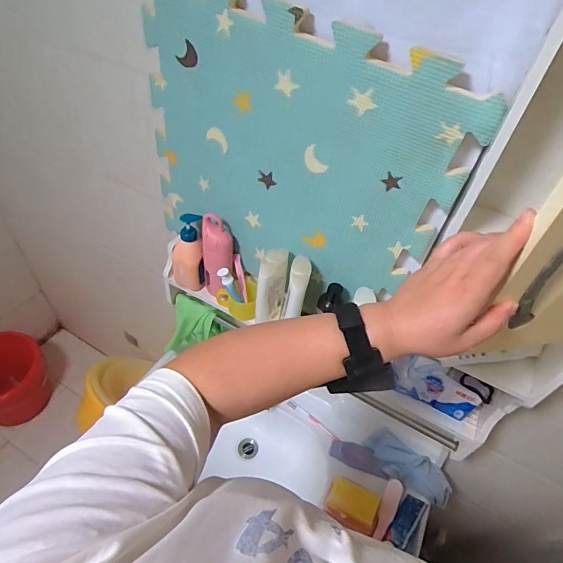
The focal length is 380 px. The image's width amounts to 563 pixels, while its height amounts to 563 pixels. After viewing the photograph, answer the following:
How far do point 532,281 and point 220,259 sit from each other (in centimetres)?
62.2

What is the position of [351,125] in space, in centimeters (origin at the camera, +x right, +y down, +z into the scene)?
(9.9, -22.0, 53.2)

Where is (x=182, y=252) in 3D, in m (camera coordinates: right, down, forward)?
(-0.229, -0.067, 0.871)

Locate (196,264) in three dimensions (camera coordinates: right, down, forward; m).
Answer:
(-0.201, -0.039, 0.887)

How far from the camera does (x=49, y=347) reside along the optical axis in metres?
1.966

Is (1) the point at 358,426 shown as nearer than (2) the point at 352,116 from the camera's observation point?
No

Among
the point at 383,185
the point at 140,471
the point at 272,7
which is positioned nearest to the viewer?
the point at 140,471

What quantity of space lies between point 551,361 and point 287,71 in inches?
24.02

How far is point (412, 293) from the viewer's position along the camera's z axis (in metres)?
0.343

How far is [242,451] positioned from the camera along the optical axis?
3.668 ft

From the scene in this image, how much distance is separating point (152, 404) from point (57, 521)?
0.329 ft

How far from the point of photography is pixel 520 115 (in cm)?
38.0

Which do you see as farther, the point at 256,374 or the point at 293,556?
the point at 256,374

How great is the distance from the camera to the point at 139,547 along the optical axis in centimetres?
20.5

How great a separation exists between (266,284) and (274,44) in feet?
1.296

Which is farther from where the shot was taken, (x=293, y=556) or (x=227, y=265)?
(x=227, y=265)

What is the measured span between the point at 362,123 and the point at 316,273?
0.327 meters

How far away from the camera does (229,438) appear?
1117 mm

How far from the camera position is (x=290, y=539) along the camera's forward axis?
26.0 centimetres

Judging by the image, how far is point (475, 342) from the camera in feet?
1.068

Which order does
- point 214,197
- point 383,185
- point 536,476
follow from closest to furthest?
point 383,185 → point 214,197 → point 536,476

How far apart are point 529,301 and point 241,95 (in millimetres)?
495

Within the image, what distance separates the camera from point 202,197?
0.801m
